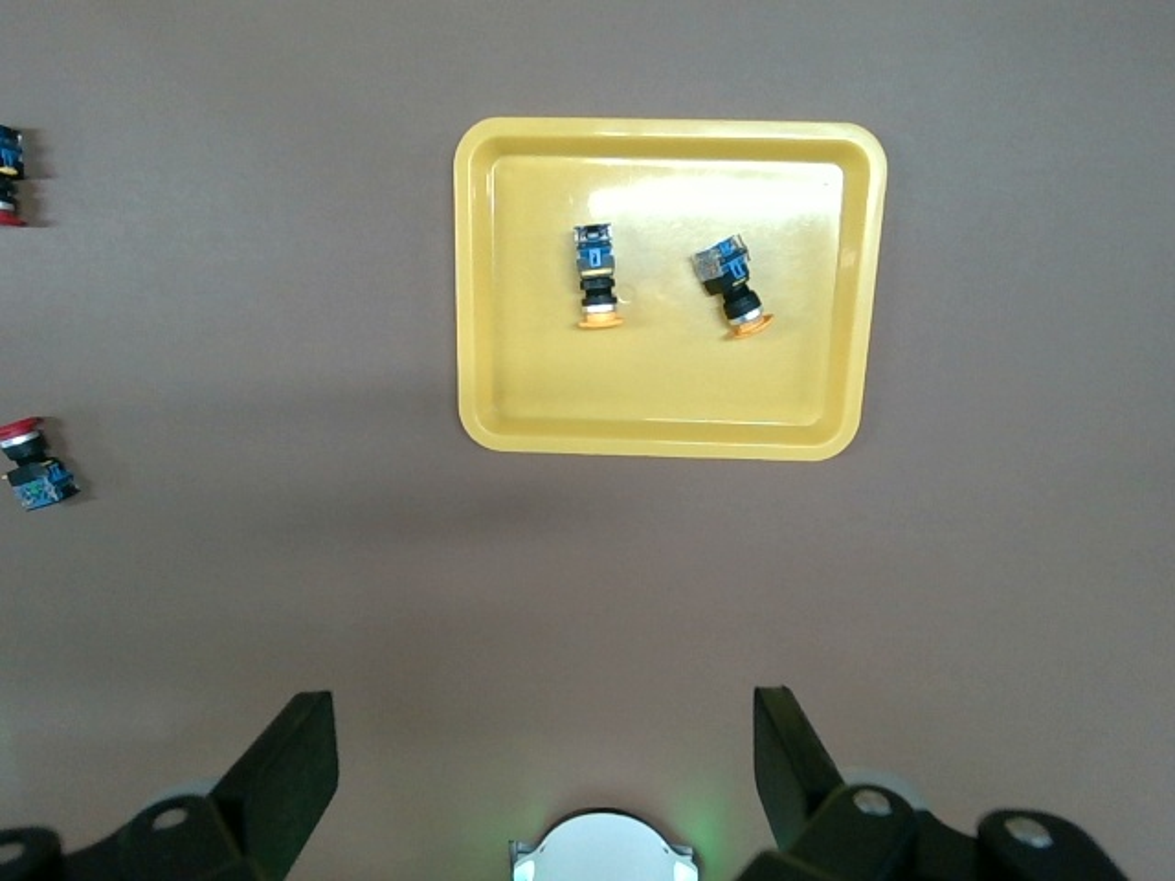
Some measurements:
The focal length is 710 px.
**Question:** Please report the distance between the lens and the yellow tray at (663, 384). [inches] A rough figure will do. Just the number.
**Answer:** 24

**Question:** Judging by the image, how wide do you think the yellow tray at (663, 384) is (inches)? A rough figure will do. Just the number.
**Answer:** 13

